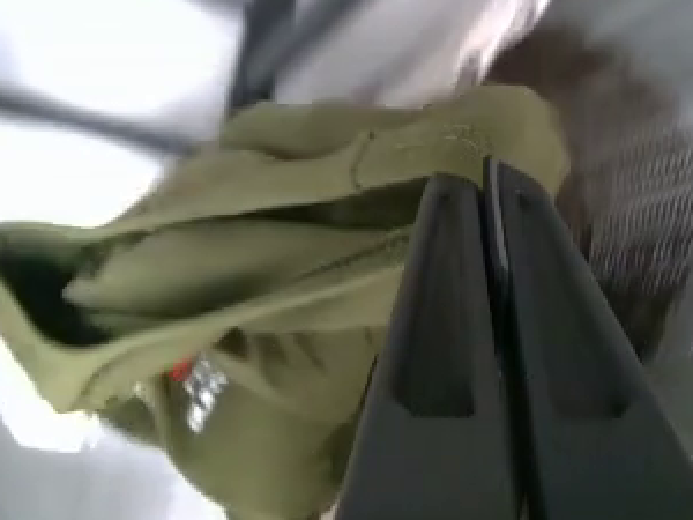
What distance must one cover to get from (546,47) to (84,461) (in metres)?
0.514

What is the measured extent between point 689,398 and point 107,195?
1.590 ft

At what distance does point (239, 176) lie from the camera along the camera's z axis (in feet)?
0.643

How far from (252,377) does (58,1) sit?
51.5cm

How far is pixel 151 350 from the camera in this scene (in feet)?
0.739

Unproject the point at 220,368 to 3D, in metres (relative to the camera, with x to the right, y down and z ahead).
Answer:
(-0.036, 0.032, 0.228)

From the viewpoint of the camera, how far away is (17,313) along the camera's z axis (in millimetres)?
261

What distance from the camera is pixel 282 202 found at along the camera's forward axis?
18.2 centimetres

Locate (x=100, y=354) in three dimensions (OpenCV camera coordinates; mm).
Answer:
(-74, 28, 237)

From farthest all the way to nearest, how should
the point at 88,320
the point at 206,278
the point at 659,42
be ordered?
the point at 659,42
the point at 88,320
the point at 206,278

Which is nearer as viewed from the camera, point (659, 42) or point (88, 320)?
point (88, 320)

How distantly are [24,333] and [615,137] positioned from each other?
56.8 cm

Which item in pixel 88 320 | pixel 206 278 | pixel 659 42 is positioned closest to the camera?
pixel 206 278

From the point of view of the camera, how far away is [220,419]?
239mm

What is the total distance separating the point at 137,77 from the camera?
2.094 feet

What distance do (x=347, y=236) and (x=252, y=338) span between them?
0.176 ft

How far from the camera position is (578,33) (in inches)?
22.77

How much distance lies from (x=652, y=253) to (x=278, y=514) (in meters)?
0.523

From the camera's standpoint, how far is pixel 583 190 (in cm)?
72.9

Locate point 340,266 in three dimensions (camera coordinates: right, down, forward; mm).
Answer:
(-1, 1, 184)

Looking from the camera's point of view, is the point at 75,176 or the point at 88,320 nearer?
the point at 88,320

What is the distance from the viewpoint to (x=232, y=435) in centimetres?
23.7
